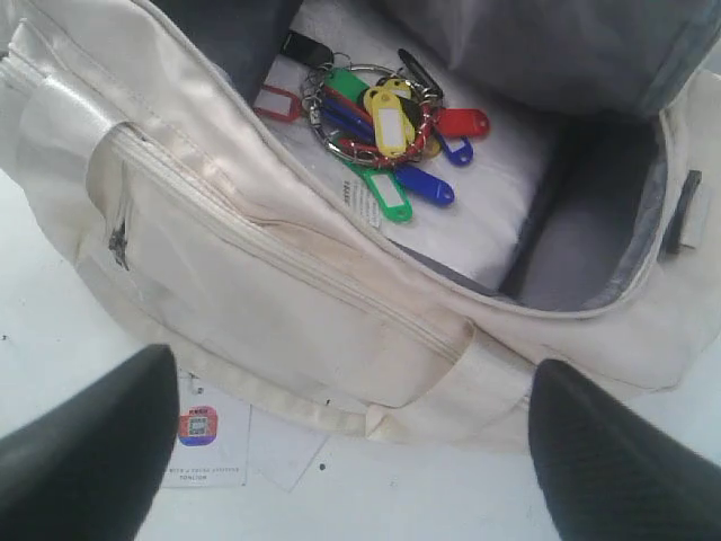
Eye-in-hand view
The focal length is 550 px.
what is the distance from camera to the key tags at pixel <383, 130> minus the distance to the spot at pixel <542, 429>
Answer:
The key tags at pixel <383, 130> is farther by 264 mm.
please estimate depth for the white paper card at pixel <202, 441>
Answer:
Somewhere near 381 mm.
How far are the key tags at pixel <383, 130> and the table at pixel <46, 304> from each other?
Answer:
The distance is about 263 mm.
